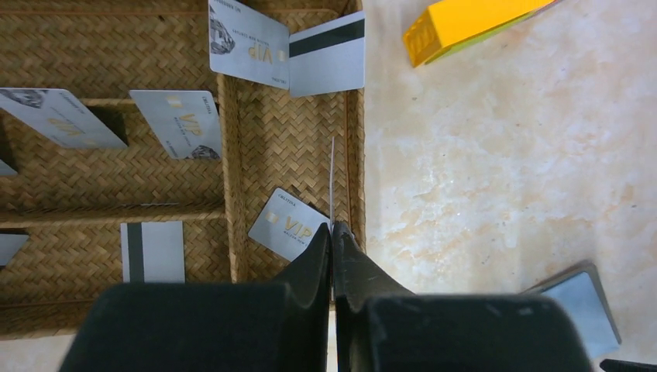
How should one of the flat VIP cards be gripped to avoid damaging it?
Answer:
Gently, without bending it
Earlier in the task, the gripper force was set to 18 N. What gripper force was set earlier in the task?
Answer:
The gripper force was set to 18 N.
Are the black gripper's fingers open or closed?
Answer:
The gripper's fingers are closed, or very nearly so.
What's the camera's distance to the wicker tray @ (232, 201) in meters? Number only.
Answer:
0.252
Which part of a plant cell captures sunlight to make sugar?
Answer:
The chloroplast captures sunlight to make sugar.
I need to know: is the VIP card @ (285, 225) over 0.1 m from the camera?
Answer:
Yes.
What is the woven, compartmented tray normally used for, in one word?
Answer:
Storage
